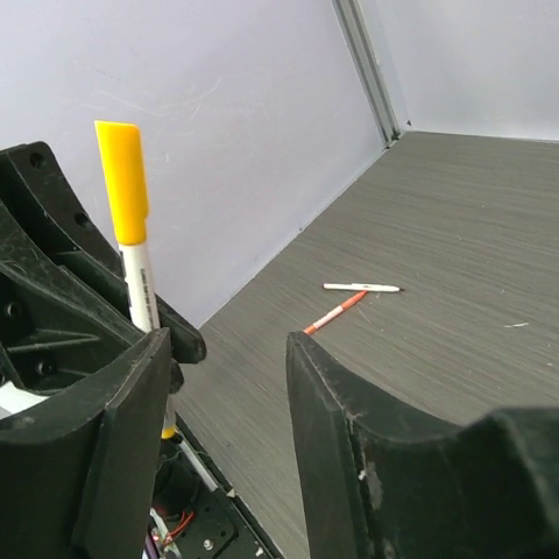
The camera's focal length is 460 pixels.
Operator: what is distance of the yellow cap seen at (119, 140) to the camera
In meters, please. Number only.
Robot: 0.140
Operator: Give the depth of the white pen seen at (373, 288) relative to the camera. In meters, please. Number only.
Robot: 0.678
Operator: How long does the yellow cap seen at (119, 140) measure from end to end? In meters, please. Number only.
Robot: 0.039
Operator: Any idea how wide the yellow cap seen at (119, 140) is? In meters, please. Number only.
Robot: 0.013
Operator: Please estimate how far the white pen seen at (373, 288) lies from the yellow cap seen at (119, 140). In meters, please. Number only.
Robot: 0.592
